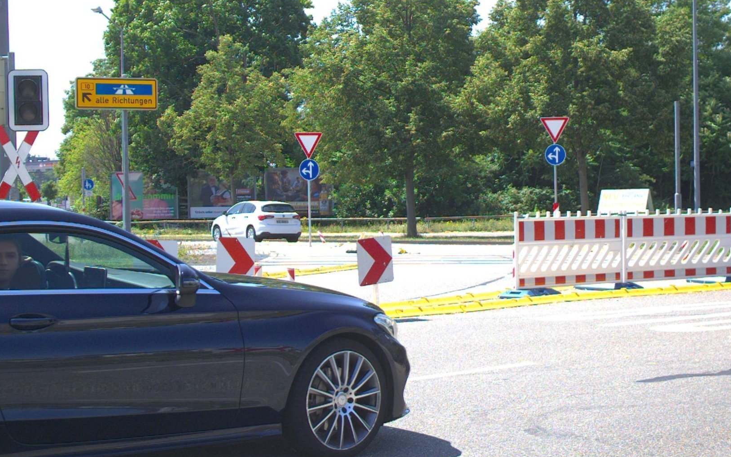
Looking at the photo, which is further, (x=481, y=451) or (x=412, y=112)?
(x=412, y=112)

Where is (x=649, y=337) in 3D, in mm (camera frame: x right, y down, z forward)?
(2725, 1037, 14788)

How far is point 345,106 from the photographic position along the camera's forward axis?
6202cm

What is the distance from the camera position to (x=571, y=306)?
18.3m

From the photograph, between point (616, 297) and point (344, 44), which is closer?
point (616, 297)

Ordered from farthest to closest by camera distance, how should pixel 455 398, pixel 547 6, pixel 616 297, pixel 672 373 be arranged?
pixel 547 6 → pixel 616 297 → pixel 672 373 → pixel 455 398

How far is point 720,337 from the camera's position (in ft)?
48.5

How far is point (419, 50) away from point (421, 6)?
2.45 meters

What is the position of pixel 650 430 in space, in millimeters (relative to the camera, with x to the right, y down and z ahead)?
(1714, 1207, 9299)

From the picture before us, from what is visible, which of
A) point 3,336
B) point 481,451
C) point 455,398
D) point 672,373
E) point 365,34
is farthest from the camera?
point 365,34

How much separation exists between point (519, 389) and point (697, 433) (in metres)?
2.09

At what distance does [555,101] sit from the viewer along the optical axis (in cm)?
5445

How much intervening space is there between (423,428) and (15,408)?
311 centimetres

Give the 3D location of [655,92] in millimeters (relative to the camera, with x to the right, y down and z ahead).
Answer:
(10255, -4783, 54389)

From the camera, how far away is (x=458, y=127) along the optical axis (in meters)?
59.2

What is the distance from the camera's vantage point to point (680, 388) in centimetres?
1120

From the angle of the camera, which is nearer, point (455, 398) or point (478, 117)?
point (455, 398)

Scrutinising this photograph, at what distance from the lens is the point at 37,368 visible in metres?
6.90

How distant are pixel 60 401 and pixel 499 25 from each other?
51687mm

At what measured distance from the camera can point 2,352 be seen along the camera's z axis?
22.4 ft

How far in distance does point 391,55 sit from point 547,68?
6.65 meters

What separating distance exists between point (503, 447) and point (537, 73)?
158ft

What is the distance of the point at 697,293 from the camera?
20.7 metres
